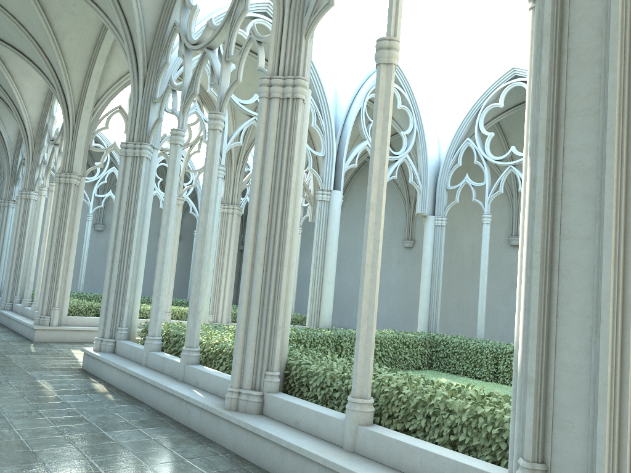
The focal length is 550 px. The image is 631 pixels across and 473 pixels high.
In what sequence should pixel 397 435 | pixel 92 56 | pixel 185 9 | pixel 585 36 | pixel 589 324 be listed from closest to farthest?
pixel 589 324 → pixel 585 36 → pixel 397 435 → pixel 185 9 → pixel 92 56

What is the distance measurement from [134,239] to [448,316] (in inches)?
511

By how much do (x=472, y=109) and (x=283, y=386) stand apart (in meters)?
10.9

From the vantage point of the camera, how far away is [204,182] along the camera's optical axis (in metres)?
7.55

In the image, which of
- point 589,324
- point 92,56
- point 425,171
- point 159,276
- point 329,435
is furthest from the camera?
point 425,171

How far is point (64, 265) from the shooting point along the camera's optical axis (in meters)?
13.2

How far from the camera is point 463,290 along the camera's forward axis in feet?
62.7

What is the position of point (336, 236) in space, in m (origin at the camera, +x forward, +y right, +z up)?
(12.50, 0.49, -0.01)

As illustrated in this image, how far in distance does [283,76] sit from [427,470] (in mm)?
4388

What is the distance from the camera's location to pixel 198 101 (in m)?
15.9

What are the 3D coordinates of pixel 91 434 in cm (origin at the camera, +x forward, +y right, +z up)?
(572, -234, -207)

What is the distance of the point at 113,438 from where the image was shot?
18.5 feet

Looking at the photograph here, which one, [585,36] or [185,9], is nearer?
[585,36]

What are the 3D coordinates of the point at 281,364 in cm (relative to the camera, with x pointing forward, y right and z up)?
(612, -38, -144)

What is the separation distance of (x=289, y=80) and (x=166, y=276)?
3.91 meters

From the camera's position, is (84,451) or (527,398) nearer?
(527,398)

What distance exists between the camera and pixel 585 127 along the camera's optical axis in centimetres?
326

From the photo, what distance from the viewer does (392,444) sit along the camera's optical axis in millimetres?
4324

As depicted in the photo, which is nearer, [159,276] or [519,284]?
[519,284]

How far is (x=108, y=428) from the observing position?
601 centimetres

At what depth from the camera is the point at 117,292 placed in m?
9.53

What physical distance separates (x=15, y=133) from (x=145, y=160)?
12.7m

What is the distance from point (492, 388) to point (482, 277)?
3.33 metres
